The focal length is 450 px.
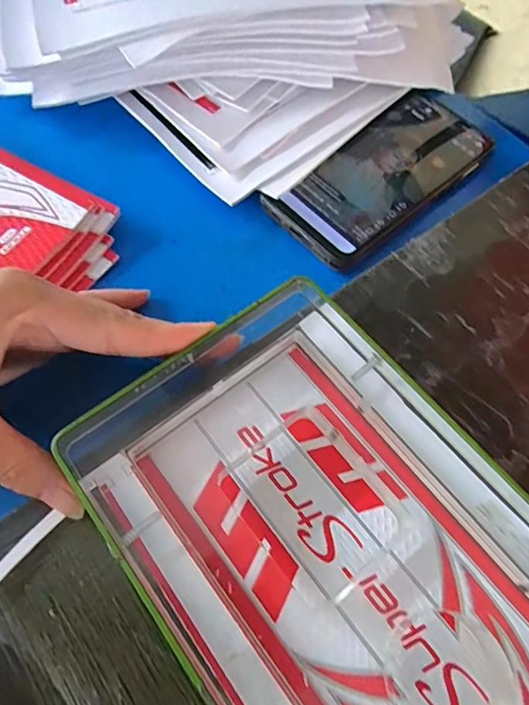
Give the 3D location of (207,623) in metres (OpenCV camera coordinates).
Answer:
(-0.021, 0.100, 0.165)

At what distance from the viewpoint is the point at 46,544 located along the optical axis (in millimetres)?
180

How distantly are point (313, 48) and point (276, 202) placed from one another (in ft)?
0.367

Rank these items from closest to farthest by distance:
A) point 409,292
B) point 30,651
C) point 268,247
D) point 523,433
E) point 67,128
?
1. point 30,651
2. point 523,433
3. point 409,292
4. point 268,247
5. point 67,128

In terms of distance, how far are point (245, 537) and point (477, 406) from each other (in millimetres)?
127

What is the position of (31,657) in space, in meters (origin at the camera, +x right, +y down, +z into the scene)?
(-0.085, 0.112, 0.163)

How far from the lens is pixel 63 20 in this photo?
0.279 metres

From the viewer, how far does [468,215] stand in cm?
27.2

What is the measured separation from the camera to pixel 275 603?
170 millimetres

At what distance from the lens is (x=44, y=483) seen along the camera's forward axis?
0.175 meters

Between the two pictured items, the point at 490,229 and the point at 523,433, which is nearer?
the point at 523,433

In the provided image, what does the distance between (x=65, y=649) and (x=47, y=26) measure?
0.336 metres

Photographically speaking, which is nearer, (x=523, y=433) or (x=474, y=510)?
(x=474, y=510)

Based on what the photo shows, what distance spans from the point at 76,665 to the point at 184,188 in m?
0.249

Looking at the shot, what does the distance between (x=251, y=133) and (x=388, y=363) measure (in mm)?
186

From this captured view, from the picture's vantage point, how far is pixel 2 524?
182 millimetres

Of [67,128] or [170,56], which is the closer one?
[170,56]

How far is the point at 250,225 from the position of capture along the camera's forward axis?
27.8 cm

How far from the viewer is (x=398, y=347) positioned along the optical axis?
228 mm

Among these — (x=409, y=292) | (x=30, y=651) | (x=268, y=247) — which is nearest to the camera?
(x=30, y=651)

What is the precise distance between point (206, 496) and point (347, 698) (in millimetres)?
86

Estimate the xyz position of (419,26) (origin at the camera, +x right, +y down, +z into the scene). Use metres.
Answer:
(0.108, -0.228, 0.313)

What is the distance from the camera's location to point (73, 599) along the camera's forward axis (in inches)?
6.77
